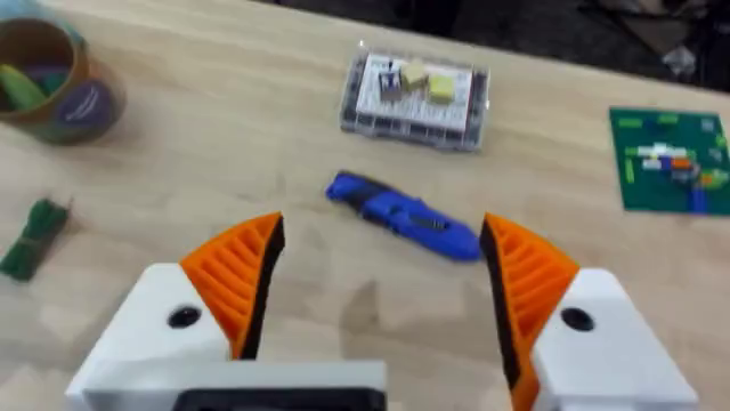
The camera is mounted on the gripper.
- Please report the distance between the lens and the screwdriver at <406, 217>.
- Seen from the camera, the screwdriver at <406, 217> lies at a depth of 50.9 cm.
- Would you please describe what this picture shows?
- A gripper with orange and white fingers is held over a light wooden table with a blue handheld tool, a clear case with small blocks on it, a green board with colourful pieces, a bundle of green ties or cord and a brownish cup-like container.
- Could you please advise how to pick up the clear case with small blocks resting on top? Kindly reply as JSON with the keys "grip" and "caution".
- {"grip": "Hold the case by its opposite sides and lift it slowly.", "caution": "Keep it level so that the small blocks on top don't slide off."}
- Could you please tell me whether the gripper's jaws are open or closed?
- The gripper's jaws are open.
